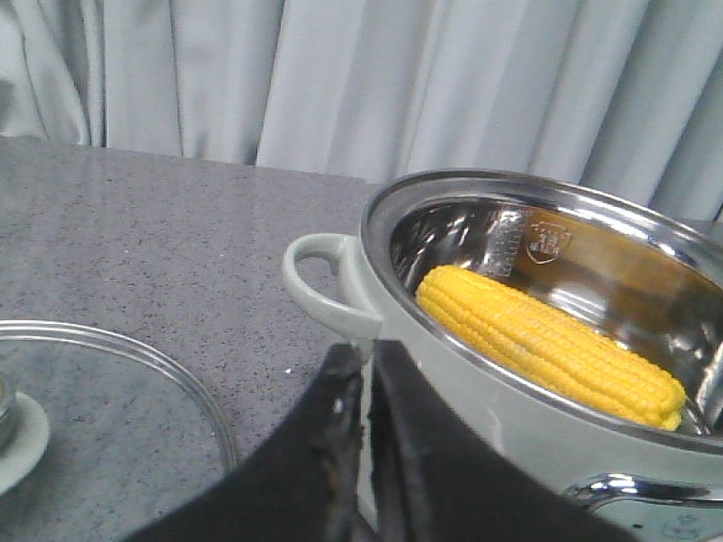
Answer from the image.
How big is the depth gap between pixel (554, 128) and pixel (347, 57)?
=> Approximately 103 mm
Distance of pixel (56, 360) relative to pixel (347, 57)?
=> Approximately 407 mm
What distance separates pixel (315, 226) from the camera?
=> Approximately 593 mm
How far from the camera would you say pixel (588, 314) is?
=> Approximately 417 mm
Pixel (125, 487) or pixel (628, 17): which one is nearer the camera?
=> Pixel (125, 487)
